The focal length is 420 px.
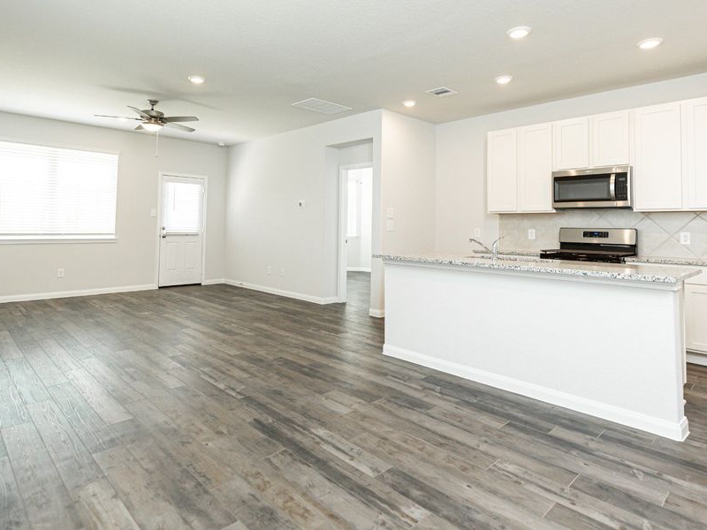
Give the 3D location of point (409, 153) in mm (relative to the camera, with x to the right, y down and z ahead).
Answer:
(771, -1554, 5895)

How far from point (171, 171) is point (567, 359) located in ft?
23.3

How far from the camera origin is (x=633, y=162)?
421cm

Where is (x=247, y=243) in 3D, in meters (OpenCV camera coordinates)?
(-2.02, -0.41, 7.87)

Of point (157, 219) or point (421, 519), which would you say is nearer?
point (421, 519)

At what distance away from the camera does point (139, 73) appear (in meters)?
4.31

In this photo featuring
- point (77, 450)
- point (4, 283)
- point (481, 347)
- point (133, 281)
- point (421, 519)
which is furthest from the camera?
point (133, 281)

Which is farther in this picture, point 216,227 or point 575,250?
point 216,227

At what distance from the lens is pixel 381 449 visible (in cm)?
214

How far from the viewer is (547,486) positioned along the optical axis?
1.87 m

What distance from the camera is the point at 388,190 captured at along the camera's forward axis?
561 cm

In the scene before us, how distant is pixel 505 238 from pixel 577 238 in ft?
2.94

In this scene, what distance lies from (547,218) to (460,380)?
9.44 ft

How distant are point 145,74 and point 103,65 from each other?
1.26 feet

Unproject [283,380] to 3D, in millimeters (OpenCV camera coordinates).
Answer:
(-524, 854, 3104)

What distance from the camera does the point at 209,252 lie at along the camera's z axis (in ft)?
27.0

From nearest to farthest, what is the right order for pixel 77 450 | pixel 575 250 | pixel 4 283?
pixel 77 450 → pixel 575 250 → pixel 4 283

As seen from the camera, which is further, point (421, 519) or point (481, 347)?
point (481, 347)

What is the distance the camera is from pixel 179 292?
709 centimetres

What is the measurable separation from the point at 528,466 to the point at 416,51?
3.34 meters

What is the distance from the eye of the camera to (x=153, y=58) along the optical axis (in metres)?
3.92

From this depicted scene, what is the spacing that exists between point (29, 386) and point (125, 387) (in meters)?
0.67

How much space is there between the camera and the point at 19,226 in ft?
19.9
